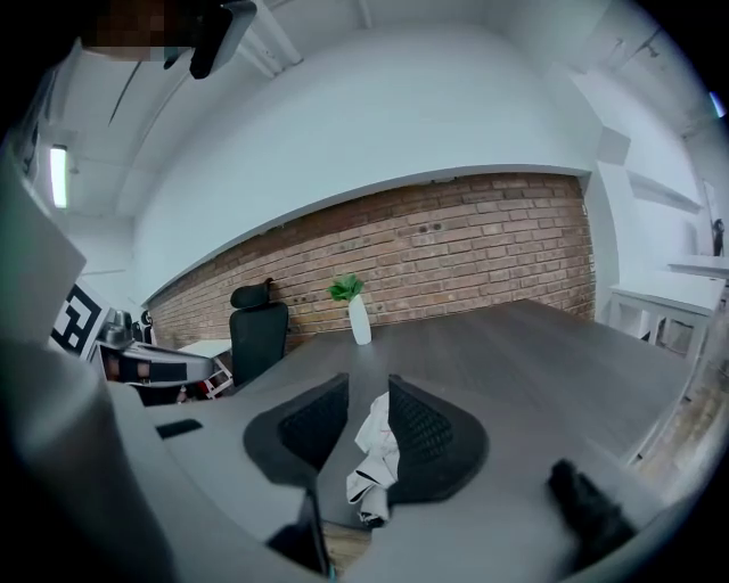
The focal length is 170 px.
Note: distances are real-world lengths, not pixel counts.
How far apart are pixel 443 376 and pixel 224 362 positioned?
4.616 feet

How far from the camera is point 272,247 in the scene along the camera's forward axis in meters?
1.003

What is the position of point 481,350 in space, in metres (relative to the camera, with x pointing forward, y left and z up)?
(0.445, -0.339, -0.175)

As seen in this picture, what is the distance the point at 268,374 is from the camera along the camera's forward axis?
56.1cm

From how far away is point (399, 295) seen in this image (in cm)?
87.8

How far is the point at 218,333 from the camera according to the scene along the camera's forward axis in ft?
4.102

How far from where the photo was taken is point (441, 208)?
77.5cm

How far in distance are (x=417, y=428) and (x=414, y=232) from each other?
85.8 centimetres

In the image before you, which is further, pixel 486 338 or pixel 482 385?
pixel 486 338

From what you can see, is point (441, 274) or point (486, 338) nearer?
point (486, 338)

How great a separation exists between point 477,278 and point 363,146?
859 mm

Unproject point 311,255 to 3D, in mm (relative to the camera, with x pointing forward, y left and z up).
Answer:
(952, 321, 207)

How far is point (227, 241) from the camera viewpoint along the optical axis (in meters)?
0.931

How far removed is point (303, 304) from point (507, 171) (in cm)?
134.1

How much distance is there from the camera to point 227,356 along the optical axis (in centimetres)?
101.5

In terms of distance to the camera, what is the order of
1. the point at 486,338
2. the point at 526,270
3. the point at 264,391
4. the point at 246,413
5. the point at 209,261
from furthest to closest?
1. the point at 209,261
2. the point at 526,270
3. the point at 486,338
4. the point at 264,391
5. the point at 246,413

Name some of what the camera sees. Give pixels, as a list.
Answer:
- folded umbrella (373,456)

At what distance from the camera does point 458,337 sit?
0.565 m
